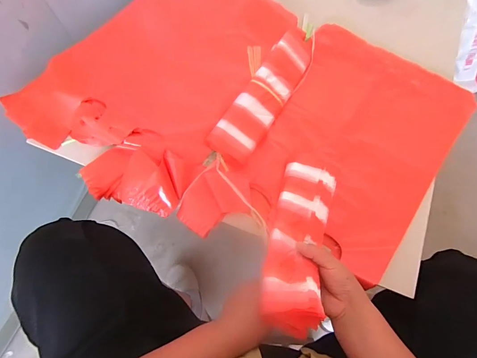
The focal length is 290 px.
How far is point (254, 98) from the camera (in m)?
0.578
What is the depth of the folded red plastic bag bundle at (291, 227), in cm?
44.6
